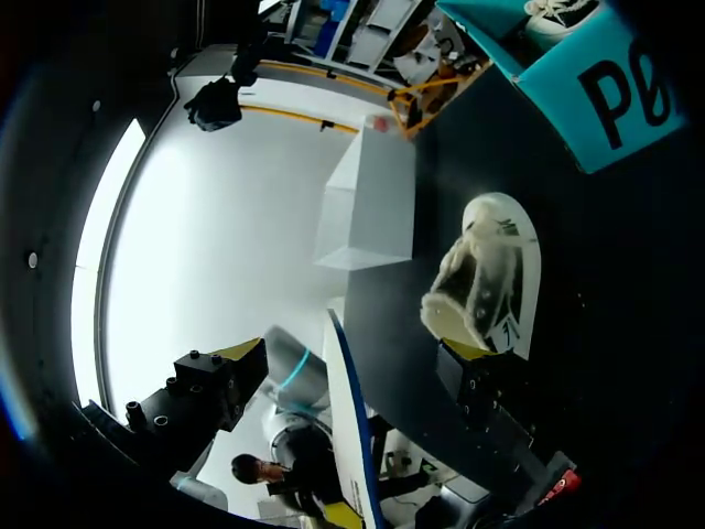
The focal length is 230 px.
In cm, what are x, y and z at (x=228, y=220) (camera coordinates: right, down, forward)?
(-95.2, -30.6, 156.9)

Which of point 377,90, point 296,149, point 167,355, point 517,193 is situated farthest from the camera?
point 296,149

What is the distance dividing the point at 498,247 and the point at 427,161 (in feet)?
1.084

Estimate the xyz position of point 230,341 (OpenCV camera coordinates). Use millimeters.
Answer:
(-895, 579, 1452)

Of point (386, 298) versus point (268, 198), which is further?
point (268, 198)

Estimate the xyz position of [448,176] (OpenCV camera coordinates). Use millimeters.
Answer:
(177, -157, 389)

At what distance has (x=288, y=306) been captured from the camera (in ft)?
5.342

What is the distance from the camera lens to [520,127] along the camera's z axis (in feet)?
0.743

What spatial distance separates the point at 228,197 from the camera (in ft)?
5.211

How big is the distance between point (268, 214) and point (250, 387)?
1750mm

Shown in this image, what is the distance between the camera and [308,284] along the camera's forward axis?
1703 mm

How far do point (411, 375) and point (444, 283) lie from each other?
0.259m

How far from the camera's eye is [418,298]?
17.06 inches

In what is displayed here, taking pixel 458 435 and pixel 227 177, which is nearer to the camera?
pixel 458 435

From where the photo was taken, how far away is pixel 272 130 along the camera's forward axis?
1778 millimetres

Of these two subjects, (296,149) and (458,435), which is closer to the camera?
(458,435)

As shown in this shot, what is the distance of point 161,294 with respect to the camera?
1312mm

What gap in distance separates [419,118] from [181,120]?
2.350m

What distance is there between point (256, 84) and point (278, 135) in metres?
0.650

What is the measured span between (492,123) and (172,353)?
2103 mm

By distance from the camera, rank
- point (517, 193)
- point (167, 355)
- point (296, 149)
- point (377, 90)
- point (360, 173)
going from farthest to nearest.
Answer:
point (296, 149) > point (377, 90) > point (167, 355) > point (360, 173) > point (517, 193)

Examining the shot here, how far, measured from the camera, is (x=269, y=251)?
64.68 inches

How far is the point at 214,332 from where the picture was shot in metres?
1.422
